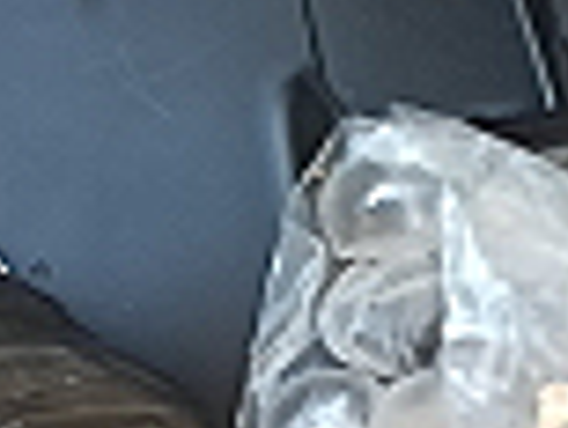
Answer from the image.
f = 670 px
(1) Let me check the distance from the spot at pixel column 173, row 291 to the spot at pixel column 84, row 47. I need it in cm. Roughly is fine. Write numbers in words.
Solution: Sixteen centimetres
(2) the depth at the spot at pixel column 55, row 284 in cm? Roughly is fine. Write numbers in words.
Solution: Thirty-nine centimetres
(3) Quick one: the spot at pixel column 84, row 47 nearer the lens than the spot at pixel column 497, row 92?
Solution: Yes
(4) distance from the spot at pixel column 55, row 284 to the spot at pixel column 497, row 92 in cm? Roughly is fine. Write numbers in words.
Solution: Thirty-four centimetres
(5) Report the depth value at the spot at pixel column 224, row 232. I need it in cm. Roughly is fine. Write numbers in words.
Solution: Forty-one centimetres
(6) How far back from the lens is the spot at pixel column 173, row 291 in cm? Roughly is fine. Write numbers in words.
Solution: Forty centimetres
